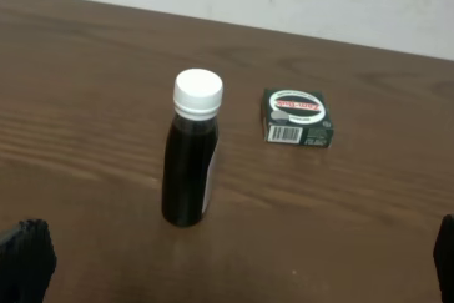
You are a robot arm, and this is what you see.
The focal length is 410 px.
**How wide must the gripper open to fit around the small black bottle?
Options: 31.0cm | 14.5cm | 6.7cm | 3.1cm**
3.1cm

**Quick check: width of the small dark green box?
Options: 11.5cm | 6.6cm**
6.6cm

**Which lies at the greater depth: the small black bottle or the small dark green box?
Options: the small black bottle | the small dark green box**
the small dark green box

